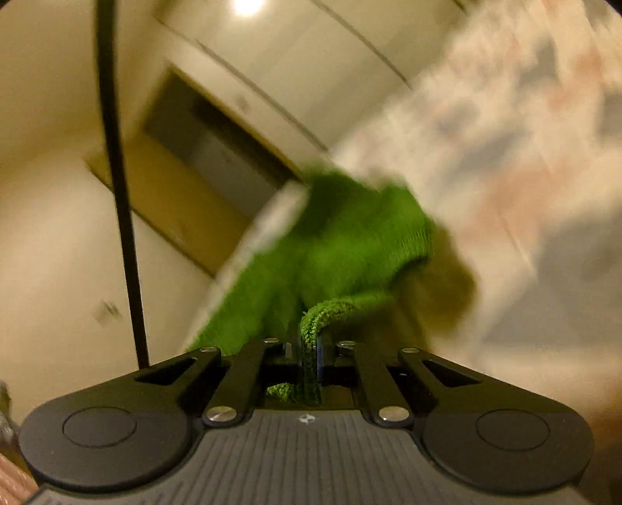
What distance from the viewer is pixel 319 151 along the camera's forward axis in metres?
2.342

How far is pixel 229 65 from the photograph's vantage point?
77.28 inches

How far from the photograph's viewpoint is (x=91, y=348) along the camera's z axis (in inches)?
54.67

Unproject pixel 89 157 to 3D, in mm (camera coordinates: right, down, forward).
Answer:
(-2006, -966, 1938)

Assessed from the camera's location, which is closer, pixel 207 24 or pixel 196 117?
pixel 207 24

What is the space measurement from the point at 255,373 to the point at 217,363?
0.057 feet

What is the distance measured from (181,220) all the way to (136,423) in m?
2.500

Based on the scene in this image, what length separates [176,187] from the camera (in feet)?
7.863

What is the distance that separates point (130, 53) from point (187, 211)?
1.762 m

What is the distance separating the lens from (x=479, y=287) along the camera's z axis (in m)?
0.216

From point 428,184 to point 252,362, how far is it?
1.350 feet

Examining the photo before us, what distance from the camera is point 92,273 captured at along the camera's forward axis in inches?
63.60

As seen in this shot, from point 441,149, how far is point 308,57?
198.6 centimetres

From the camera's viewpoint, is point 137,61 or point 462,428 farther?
point 137,61

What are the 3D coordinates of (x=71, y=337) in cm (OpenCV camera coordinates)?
(-150.1, 46.8, 131.6)

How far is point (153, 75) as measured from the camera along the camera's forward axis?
205.4cm

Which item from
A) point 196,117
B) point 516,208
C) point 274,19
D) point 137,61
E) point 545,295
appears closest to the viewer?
point 545,295

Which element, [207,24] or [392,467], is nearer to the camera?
[392,467]

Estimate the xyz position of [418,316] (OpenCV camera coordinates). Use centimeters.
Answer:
(10.1, 5.0, 25.3)

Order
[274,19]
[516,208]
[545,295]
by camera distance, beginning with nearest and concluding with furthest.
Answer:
1. [545,295]
2. [516,208]
3. [274,19]

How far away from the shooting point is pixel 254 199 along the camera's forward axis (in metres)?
3.997

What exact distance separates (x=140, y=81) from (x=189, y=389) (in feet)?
10.538

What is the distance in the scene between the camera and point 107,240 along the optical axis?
181.0 cm
